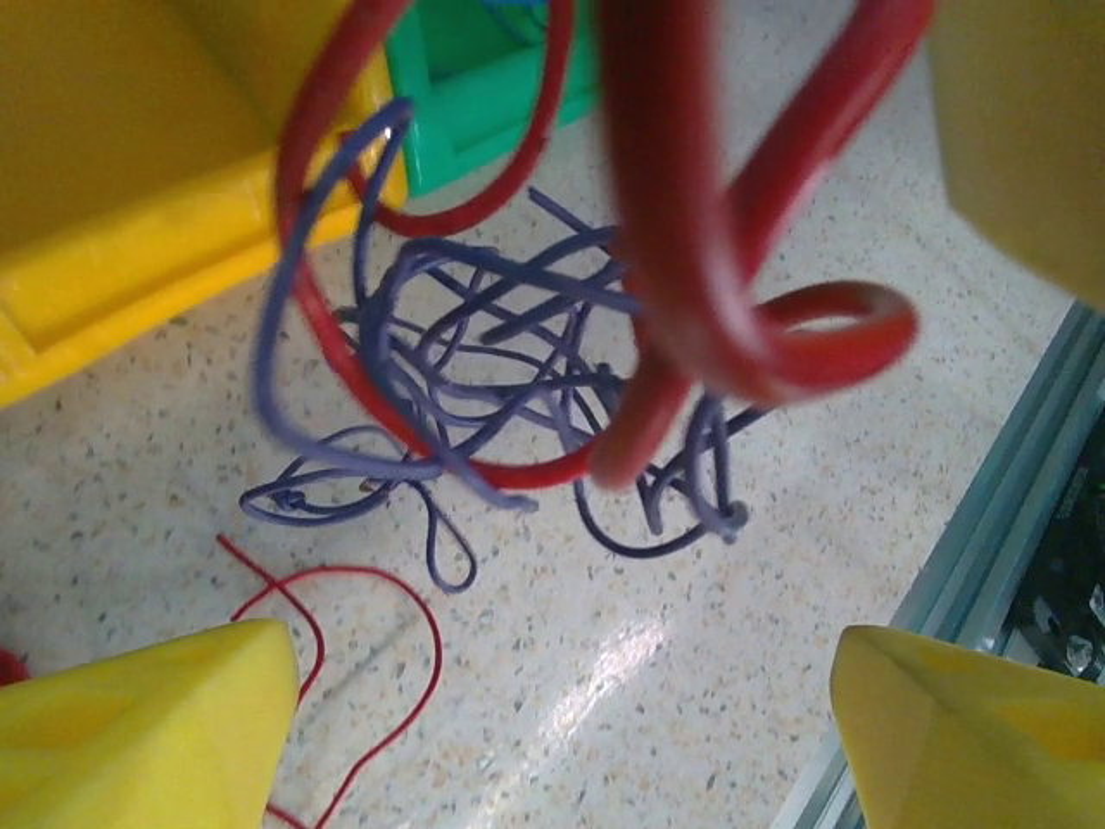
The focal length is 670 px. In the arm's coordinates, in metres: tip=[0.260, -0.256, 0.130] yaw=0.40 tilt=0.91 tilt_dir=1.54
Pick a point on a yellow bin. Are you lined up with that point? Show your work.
Yellow bin: at (147, 104)
Where the gripper would land if lowered straight down: (369, 649)
Error right in the picture: about -0.083 m
Error up in the picture: about 0.153 m
Picture right, in the arm's axes = (cos(yaw), sin(yaw)) = (cos(0.40), sin(0.40)) = (0.921, 0.389)
Picture up, in the arm's axes = (-sin(yaw), cos(yaw)) = (-0.389, 0.921)
Move = error right * picture right + error up * picture up = -0.083 * (0.921, 0.389) + 0.153 * (-0.389, 0.921) = (-0.136, 0.109) m
New position = tip + move = (0.260, -0.256) + (-0.136, 0.109) = (0.124, -0.147) m
Length of the move = sqrt((-0.136)^2 + 0.109^2) = 0.174 m
Lined up (within 0.02 m)? 0.174 >= 0.02, so no
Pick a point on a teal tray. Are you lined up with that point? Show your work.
Teal tray: at (470, 73)
Where the gripper would land if lowered straight down: (369, 649)
Error right in the picture: about 0.003 m
Error up in the picture: about 0.165 m
Picture right, in the arm's axes = (cos(yaw), sin(yaw)) = (cos(0.40), sin(0.40)) = (0.921, 0.389)
Picture up, in the arm's axes = (-sin(yaw), cos(yaw)) = (-0.389, 0.921)
Move = error right * picture right + error up * picture up = 0.003 * (0.921, 0.389) + 0.165 * (-0.389, 0.921) = (-0.061, 0.153) m
New position = tip + move = (0.260, -0.256) + (-0.061, 0.153) = (0.199, -0.103) m
Length of the move = sqrt((-0.061)^2 + 0.153^2) = 0.165 m
Lined up (within 0.02 m)? 0.165 >= 0.02, so no
